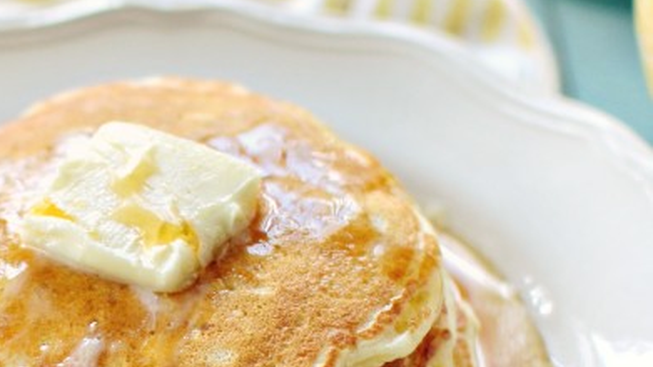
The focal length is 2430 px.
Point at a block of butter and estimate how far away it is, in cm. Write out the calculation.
Location: (141, 206)
Opposite edges: (20, 216), (258, 196)
Span in the image = √((258 - 20)² + (216 - 196)²) = 239 px
Physical span ≈ 4.0 cm
Distance = focal length × physical span / span in the image = 2430 × 4.0 / 239 = 40.7 cm
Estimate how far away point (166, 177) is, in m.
0.407
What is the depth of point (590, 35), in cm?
55.4
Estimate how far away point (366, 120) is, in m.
0.482
